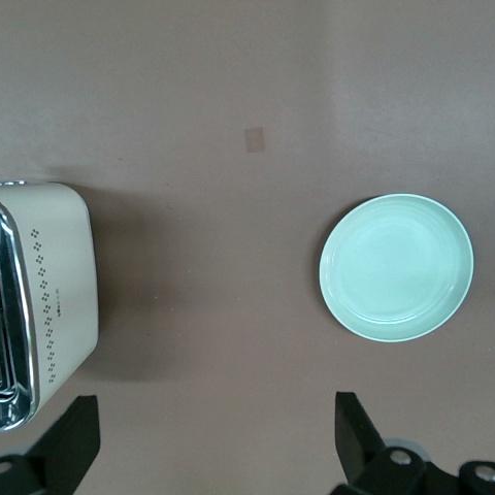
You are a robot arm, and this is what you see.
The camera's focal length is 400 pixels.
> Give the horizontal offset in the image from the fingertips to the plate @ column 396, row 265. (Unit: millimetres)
Should be 211 mm right.
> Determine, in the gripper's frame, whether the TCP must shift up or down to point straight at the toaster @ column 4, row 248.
Go up.
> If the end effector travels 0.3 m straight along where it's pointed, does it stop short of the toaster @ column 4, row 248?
No.
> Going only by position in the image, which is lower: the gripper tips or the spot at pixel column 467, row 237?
In the image, the gripper tips appear lower than the spot at pixel column 467, row 237.
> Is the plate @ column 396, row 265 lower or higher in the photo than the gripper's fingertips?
The plate @ column 396, row 265 is higher in the photo.
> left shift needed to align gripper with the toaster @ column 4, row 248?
Yes.
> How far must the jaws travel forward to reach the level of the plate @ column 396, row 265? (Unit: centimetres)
36.8 cm ahead.
